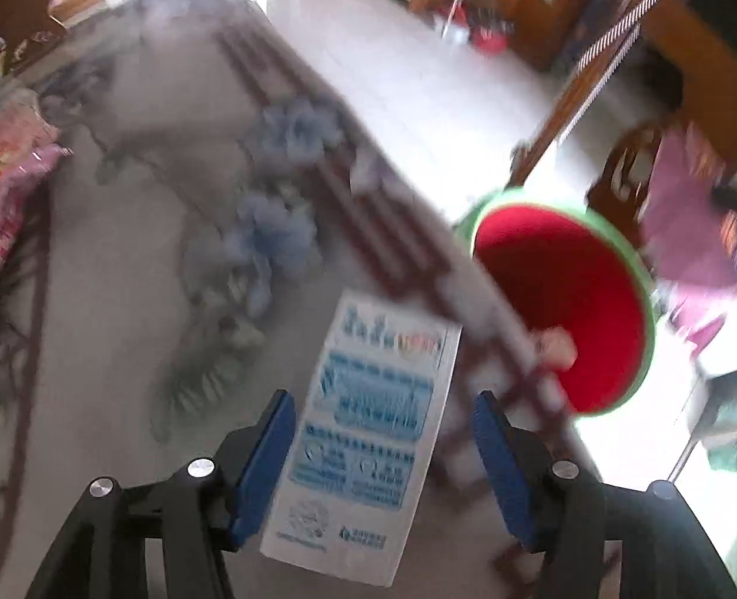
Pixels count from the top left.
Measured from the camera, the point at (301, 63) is 27 cm away.
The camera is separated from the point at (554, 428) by 17 cm.
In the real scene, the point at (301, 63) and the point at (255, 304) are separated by 23 cm, point to point.
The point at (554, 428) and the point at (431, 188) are 112 cm apart.
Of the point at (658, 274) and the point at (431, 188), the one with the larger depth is the point at (431, 188).
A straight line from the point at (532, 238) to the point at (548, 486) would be 38 cm long.
